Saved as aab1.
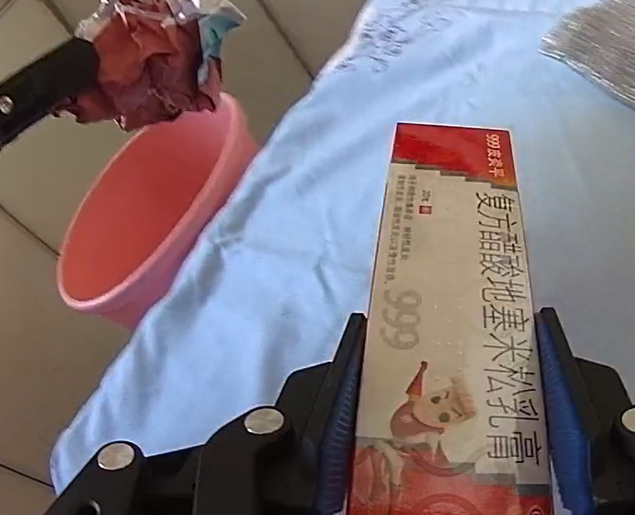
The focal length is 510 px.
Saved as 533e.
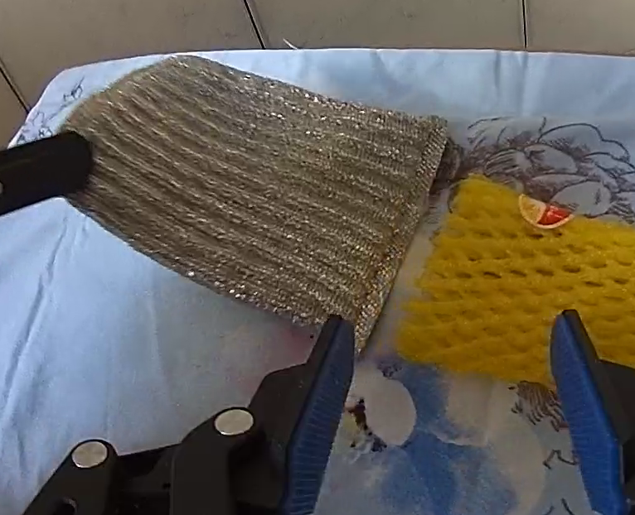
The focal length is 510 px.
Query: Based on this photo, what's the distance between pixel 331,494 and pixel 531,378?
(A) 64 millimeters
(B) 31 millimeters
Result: (A) 64 millimeters
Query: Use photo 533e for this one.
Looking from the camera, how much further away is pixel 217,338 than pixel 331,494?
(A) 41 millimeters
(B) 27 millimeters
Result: (A) 41 millimeters
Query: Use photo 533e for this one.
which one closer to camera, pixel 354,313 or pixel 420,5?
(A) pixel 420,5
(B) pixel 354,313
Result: (B) pixel 354,313
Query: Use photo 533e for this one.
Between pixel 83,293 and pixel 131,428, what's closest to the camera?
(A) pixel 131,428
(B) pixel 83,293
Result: (A) pixel 131,428
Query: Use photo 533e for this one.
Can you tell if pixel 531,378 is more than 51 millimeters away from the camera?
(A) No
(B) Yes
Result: (B) Yes
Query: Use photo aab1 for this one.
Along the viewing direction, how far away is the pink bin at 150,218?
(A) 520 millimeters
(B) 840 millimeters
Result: (A) 520 millimeters
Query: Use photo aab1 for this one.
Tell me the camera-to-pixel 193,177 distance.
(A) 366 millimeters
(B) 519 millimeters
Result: (B) 519 millimeters
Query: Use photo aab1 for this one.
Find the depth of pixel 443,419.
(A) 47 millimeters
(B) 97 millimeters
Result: (B) 97 millimeters
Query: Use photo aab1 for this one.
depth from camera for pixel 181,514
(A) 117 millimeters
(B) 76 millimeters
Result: (B) 76 millimeters
